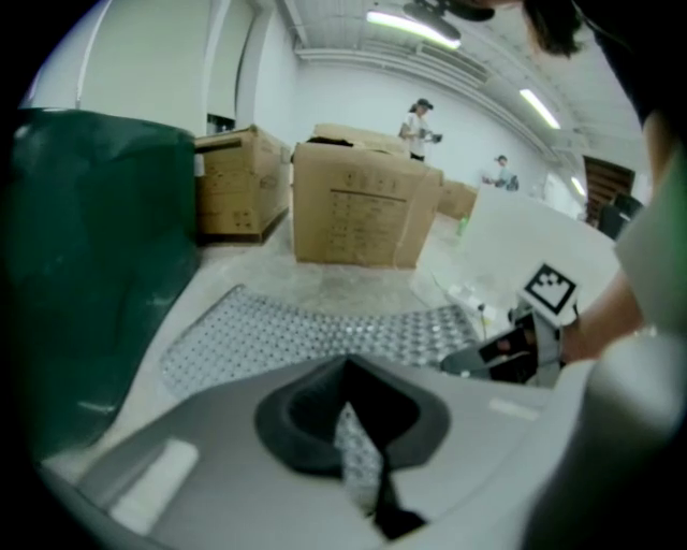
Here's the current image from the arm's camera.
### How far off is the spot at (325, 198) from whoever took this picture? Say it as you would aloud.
five hundred twenty-five millimetres

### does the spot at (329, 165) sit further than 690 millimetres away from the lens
no

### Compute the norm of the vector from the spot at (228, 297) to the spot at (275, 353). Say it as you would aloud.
two hundred thirty-one millimetres

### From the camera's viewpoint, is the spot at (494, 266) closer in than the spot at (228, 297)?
no

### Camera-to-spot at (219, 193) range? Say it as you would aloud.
five hundred sixty-nine millimetres

